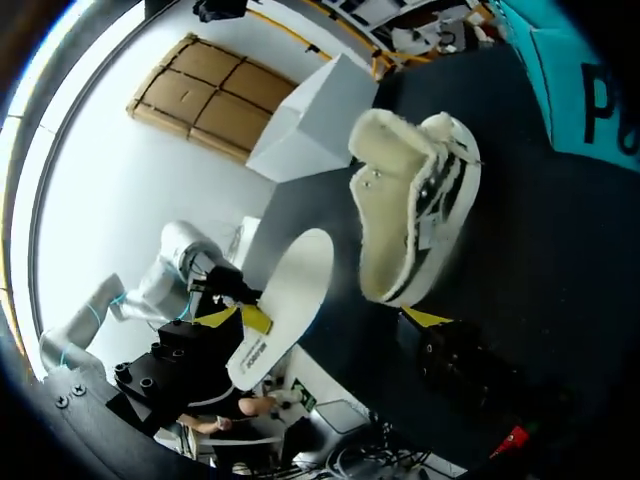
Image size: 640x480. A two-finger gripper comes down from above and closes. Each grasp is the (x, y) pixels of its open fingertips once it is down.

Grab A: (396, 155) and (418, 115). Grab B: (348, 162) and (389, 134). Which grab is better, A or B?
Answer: A

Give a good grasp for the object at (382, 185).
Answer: [[350, 172], [411, 119]]

